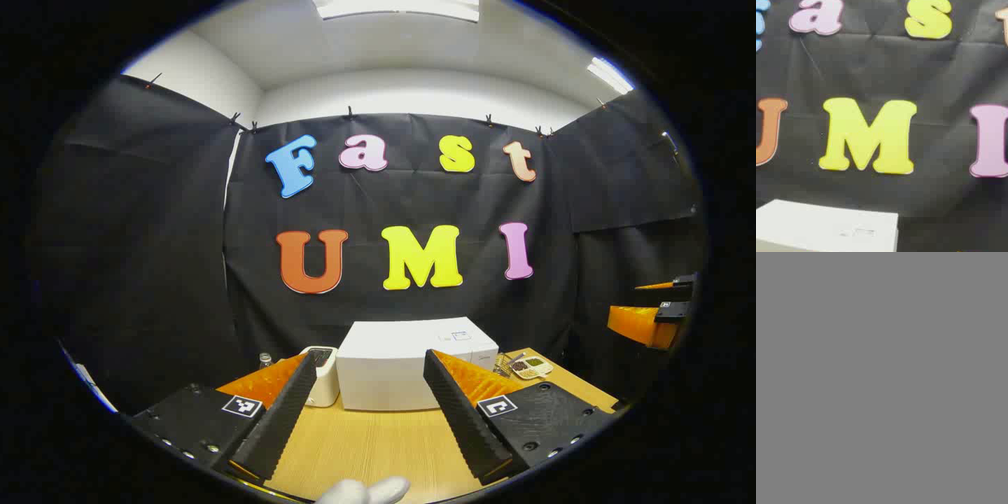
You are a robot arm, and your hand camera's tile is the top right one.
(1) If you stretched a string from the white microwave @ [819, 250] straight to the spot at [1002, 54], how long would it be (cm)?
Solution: 104.5 centimeters
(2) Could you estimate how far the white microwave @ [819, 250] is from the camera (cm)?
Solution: 47.2 centimeters
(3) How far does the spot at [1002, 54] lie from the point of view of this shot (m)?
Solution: 0.988 meters
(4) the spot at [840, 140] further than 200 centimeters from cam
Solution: No
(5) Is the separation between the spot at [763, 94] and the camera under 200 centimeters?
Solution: Yes
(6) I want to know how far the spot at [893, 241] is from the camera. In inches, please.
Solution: 21.5 inches
